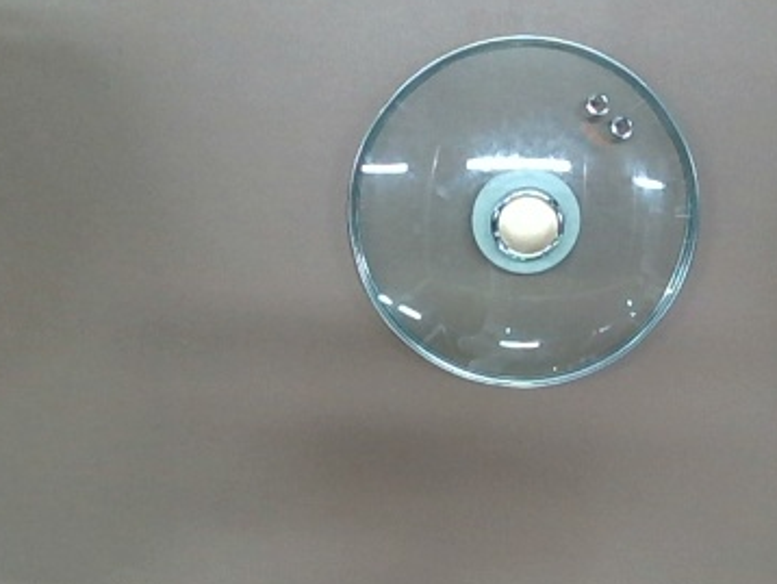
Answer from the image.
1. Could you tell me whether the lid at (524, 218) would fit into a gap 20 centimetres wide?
No
